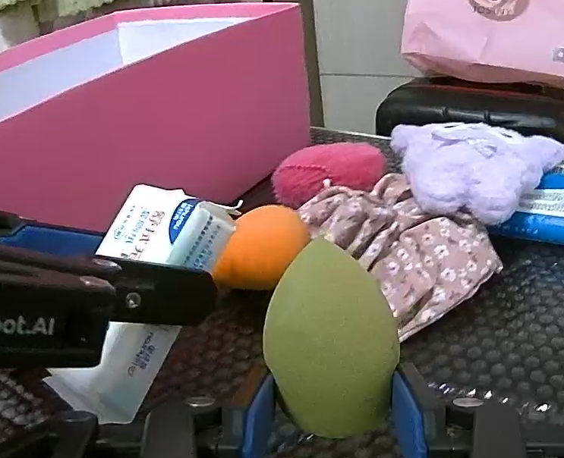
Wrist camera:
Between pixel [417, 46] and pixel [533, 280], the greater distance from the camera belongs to pixel [417, 46].
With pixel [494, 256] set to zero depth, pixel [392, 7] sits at 31 inches.
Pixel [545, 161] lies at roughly 11 inches from the camera.
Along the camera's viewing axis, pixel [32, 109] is 9 inches out.
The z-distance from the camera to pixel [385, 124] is 38 inches.
